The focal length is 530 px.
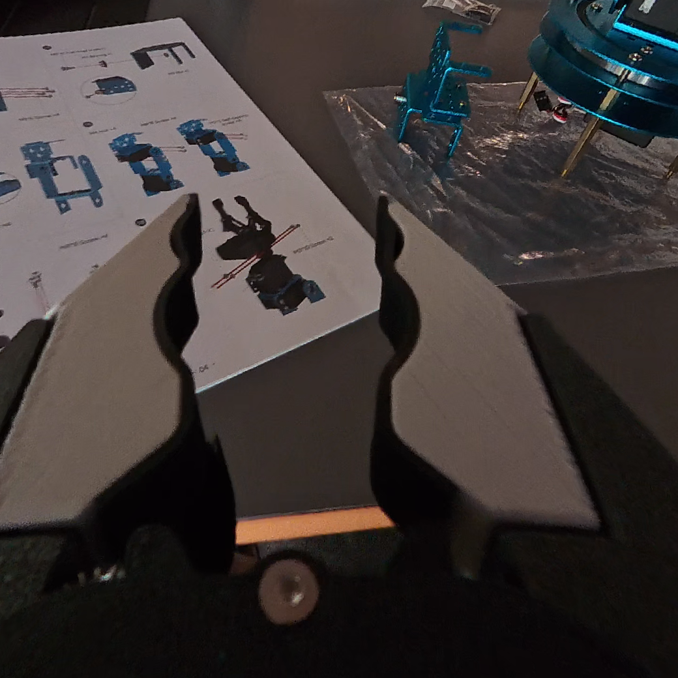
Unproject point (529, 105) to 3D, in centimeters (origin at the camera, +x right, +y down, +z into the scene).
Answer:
(13.0, -16.6, 35.6)

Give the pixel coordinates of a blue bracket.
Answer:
[442,93]

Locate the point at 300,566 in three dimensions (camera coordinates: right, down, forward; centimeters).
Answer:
(-0.5, 2.3, 6.0)

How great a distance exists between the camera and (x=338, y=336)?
0.229 metres

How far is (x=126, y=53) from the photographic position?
12.39 inches

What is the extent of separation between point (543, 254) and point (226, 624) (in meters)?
0.261

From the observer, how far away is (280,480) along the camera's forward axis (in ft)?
0.637

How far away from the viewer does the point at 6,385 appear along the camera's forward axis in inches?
3.03

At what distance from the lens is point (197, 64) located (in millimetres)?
322

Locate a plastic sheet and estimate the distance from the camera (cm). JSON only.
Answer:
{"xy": [585, 208], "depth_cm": 30.4}

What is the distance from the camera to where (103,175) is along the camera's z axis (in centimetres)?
25.2

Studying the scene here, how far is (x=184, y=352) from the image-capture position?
210mm

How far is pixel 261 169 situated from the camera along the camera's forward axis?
277 millimetres
